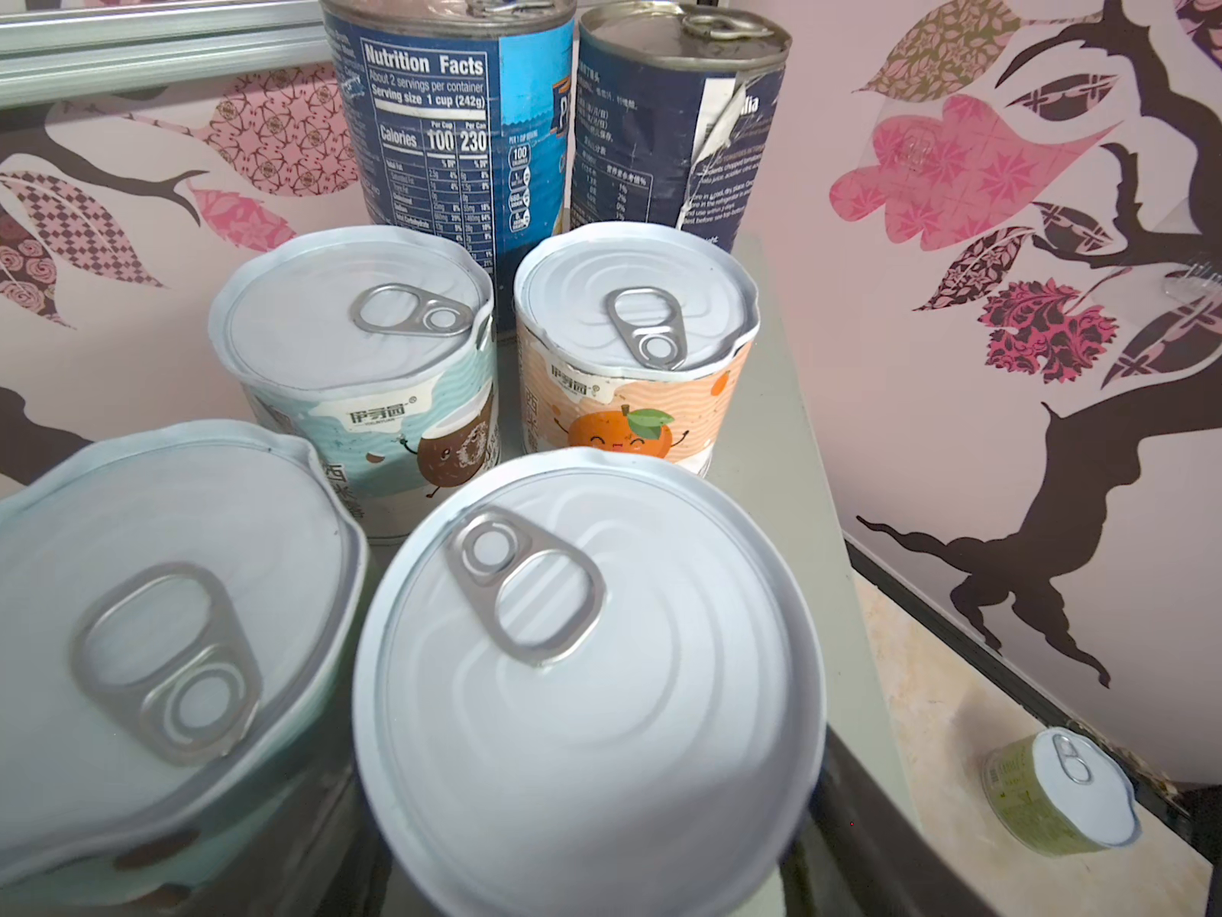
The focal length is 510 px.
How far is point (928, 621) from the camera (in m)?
0.596
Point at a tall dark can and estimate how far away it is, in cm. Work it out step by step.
Location: (677, 120)
Opposite edges: (574, 106), (768, 133)
Apparent size = √((768 - 574)² + (133 - 106)²) = 196 px
True size ≈ 6.8 cm
Distance = focal length · true size / apparent size = 510 · 6.8 / 196 = 17.7 cm
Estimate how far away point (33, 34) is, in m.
0.250
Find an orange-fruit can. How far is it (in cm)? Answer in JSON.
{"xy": [637, 349], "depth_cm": 14.0}
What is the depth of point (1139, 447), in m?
0.407
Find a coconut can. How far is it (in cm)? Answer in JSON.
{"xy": [351, 372], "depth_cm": 12.7}
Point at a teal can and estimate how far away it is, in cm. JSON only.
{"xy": [96, 658], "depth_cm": 8.1}
